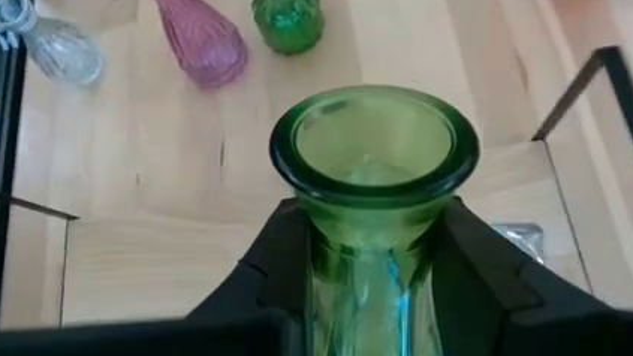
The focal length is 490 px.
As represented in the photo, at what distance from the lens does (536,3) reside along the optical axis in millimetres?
454

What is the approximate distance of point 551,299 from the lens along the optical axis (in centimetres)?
6.5

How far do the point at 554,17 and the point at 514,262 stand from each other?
44.9 cm

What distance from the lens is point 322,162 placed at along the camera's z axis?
0.097 m

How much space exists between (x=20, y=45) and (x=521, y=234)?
22.25 inches

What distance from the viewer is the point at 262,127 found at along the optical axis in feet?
1.531

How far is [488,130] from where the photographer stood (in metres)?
0.426

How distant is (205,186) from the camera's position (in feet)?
1.508

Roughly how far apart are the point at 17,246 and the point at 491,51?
1.625 feet

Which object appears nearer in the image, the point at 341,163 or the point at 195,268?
the point at 341,163

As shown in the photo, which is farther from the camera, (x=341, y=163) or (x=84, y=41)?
(x=84, y=41)

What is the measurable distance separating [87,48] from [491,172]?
41.3 cm

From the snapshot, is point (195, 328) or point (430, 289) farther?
point (430, 289)

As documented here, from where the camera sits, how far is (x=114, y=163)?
48.4 centimetres

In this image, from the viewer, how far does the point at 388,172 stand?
0.095m

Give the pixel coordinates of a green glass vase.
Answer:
(371, 147)

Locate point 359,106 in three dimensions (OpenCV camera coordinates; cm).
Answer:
(0.9, -1.5, 9.9)

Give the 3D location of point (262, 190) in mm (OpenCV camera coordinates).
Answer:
(-49, 11, 447)
